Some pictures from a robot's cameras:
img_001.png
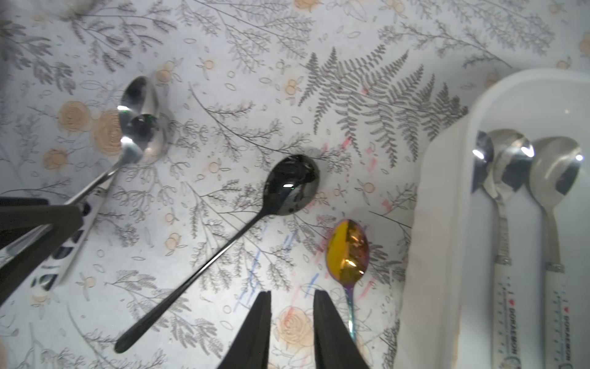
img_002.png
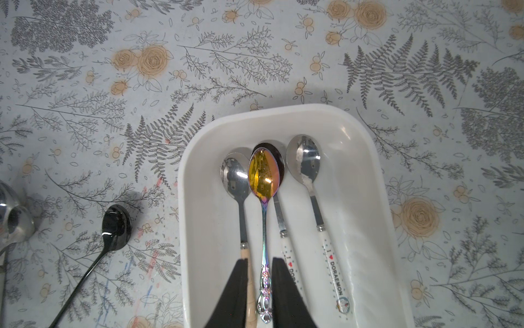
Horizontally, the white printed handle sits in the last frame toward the right.
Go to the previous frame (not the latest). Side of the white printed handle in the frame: right.
